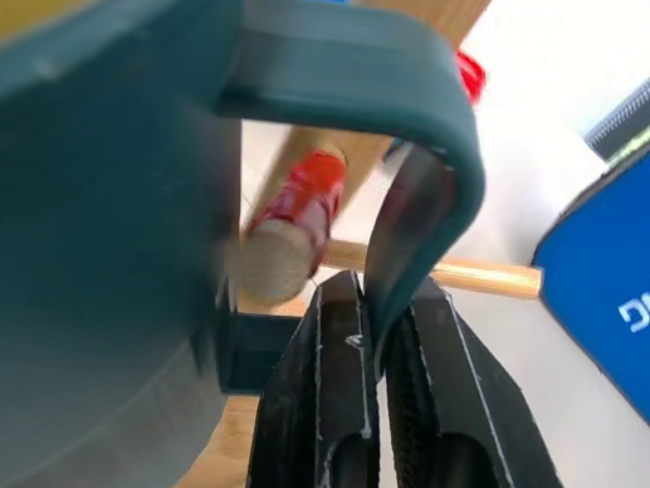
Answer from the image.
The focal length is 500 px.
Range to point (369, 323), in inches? About 3.0 in.
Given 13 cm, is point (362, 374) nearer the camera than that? Yep.
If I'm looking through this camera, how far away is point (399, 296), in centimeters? About 7.3 cm.
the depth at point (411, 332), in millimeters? About 73 mm.
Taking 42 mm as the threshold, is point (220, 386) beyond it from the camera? Yep.
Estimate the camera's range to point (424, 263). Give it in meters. About 0.068 m.
